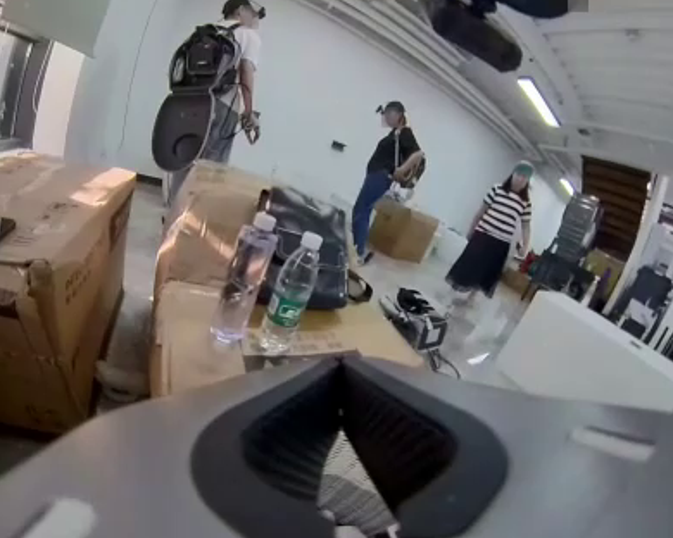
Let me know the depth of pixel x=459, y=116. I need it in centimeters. 333.0 cm.
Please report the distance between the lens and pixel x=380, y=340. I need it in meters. 0.612 m.
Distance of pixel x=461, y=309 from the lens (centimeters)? 233.0 cm.
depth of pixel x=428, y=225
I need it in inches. 120.9 in.
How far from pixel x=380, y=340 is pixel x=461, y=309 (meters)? 2.038 m.
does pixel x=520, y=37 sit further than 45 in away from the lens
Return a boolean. True
